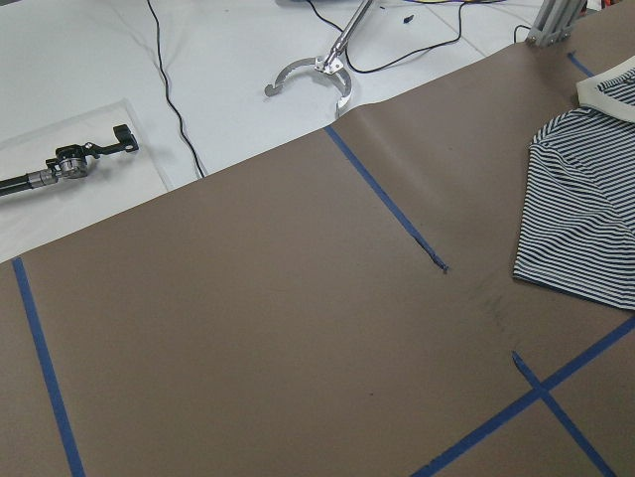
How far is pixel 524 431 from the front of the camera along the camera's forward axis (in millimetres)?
427

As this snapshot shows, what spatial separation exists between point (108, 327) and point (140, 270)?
68 mm

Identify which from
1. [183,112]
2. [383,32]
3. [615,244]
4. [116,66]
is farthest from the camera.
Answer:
[383,32]

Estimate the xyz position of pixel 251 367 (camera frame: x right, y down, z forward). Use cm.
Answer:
(-6.5, 12.4, 45.4)

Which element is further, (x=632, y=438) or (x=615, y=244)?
(x=615, y=244)

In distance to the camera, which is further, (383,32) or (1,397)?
(383,32)

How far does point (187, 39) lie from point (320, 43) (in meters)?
0.25

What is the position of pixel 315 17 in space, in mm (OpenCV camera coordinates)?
(-6, -442, 912)

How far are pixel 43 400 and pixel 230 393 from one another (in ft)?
0.58

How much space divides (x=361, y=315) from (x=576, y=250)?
26.3 centimetres

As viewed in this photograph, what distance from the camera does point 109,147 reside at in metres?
0.69

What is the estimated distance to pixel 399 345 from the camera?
1.534 ft

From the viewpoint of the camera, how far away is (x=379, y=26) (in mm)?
904

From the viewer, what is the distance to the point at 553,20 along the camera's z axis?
67.7 centimetres

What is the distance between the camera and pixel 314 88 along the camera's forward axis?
2.648ft

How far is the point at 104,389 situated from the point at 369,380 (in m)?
0.25

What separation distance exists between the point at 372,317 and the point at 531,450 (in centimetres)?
18.7

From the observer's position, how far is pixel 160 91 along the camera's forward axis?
2.610ft

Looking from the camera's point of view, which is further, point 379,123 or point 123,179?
point 123,179

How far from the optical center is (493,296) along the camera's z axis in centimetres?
49.7

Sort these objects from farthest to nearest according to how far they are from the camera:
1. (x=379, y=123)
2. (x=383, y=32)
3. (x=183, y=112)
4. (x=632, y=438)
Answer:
1. (x=383, y=32)
2. (x=183, y=112)
3. (x=379, y=123)
4. (x=632, y=438)

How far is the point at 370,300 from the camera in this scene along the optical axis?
0.49 m

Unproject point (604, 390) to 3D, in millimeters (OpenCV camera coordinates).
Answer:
(279, 145, 448)
